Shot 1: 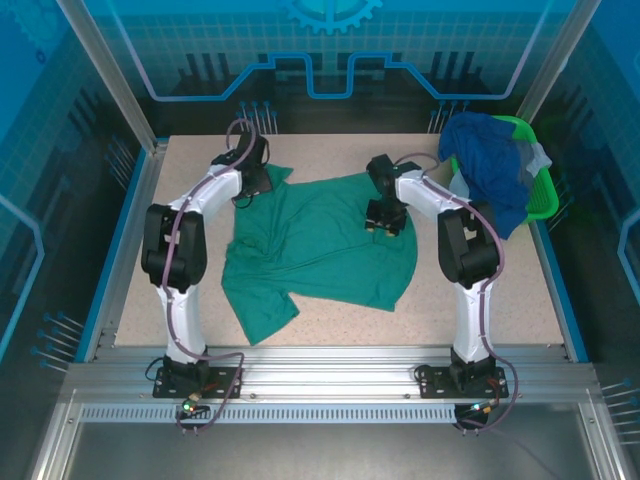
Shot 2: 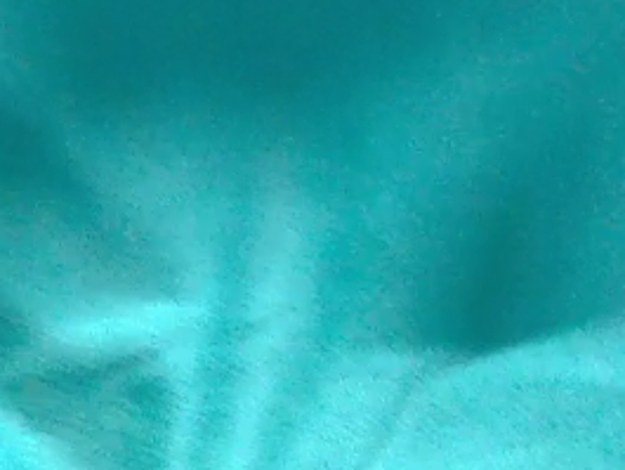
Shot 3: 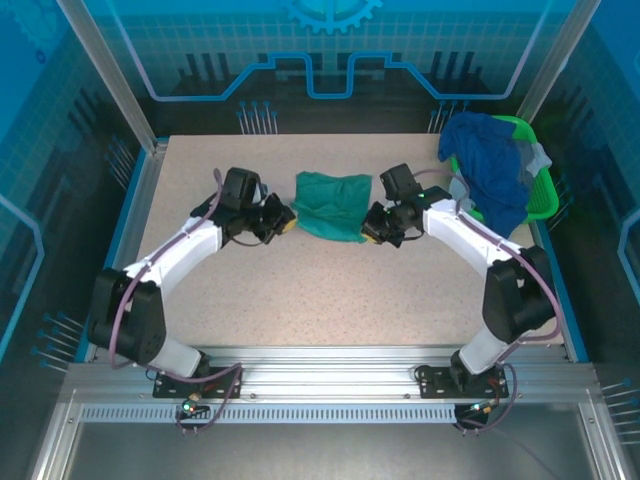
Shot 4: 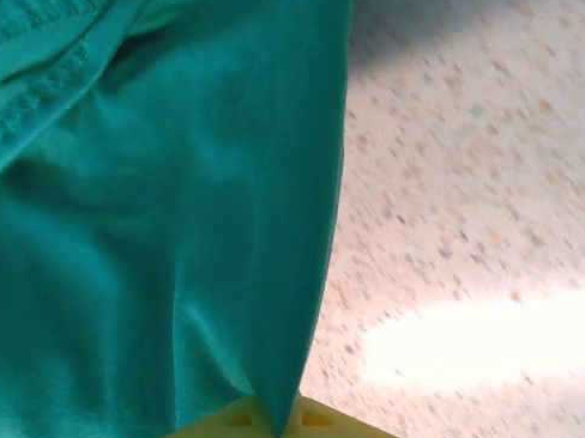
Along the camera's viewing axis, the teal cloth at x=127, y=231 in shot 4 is 7 in out.
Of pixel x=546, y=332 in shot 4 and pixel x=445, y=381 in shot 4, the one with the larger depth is pixel x=445, y=381 in shot 4.
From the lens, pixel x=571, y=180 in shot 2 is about 4 in away.
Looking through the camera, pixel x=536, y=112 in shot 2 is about 4 in away.
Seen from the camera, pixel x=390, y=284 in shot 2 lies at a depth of 4 in.
